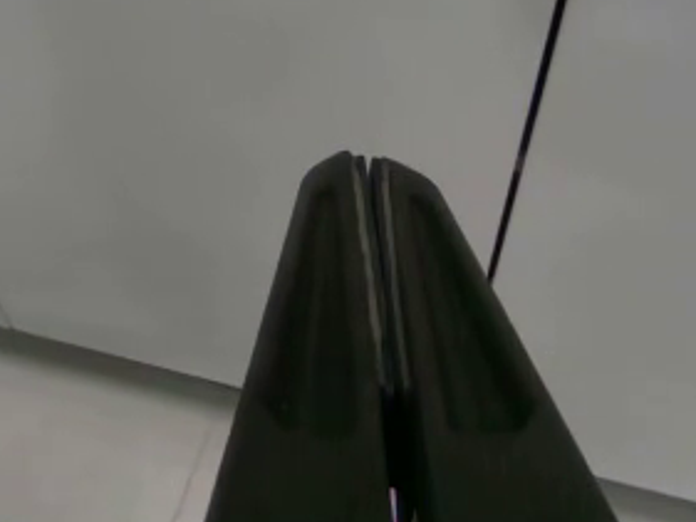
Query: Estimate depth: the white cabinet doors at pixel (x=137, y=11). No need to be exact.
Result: Around 40 cm
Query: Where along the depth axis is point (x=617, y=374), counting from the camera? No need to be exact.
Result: Around 57 cm
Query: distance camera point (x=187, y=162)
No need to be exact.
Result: Around 49 cm
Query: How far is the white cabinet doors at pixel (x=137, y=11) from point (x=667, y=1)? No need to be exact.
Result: Around 25 cm
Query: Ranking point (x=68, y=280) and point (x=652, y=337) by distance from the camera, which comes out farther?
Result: Point (x=68, y=280)
